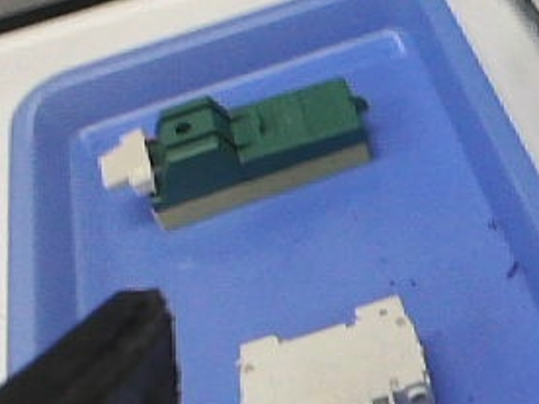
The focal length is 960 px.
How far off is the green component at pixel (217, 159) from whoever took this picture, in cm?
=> Around 48.8 cm.
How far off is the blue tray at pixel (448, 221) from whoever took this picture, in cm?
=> Around 48.2 cm.
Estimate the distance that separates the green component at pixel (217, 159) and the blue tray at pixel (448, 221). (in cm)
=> roughly 12.2 cm
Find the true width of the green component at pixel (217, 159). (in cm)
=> That'd be about 5.0 cm.
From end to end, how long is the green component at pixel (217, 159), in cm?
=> I'd put the green component at pixel (217, 159) at 11.5 cm.
